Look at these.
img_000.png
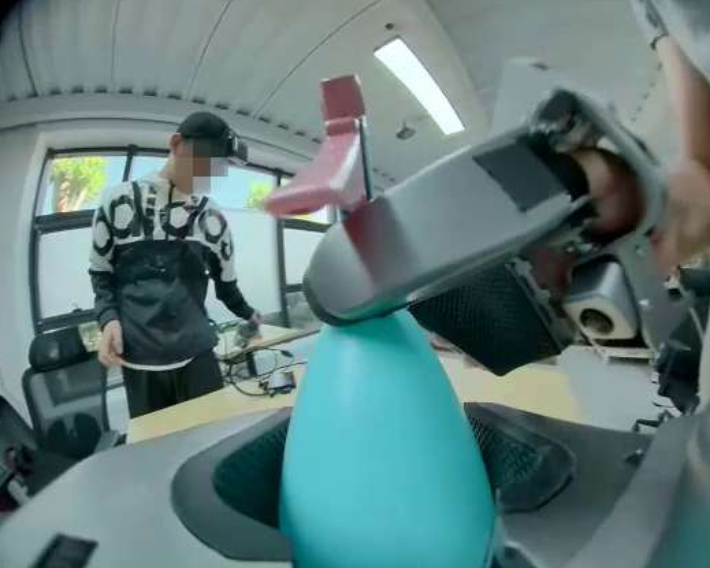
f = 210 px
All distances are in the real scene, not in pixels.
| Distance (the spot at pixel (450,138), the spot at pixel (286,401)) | 3.2 m. |
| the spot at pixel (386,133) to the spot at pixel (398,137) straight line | 0.6 m. |
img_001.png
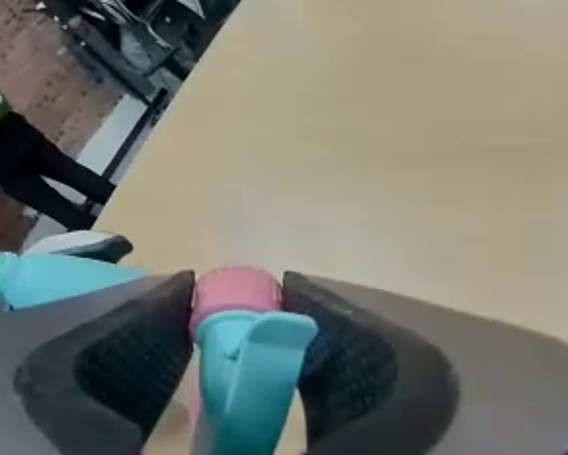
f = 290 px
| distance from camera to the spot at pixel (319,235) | 0.2 m. |
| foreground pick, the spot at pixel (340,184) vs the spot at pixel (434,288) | The spot at pixel (434,288). |
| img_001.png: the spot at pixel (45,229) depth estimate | 2.1 m. |
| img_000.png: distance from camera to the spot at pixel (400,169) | 3.3 m. |
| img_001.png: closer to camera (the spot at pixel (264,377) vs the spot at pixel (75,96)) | The spot at pixel (264,377). |
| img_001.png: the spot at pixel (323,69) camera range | 0.3 m. |
